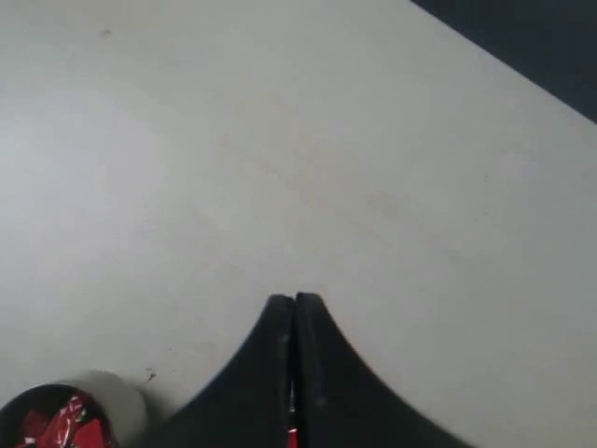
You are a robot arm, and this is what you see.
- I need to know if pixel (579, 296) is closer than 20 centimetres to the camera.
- no
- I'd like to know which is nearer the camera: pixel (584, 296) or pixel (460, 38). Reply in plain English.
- Out of pixel (584, 296) and pixel (460, 38), closest to the camera is pixel (584, 296).
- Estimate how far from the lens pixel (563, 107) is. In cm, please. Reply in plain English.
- From the lens, pixel (563, 107) is about 39.0 centimetres away.
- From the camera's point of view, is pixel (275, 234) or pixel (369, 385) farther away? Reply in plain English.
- Between pixel (369, 385) and pixel (275, 234), the more distant from the lens is pixel (275, 234).
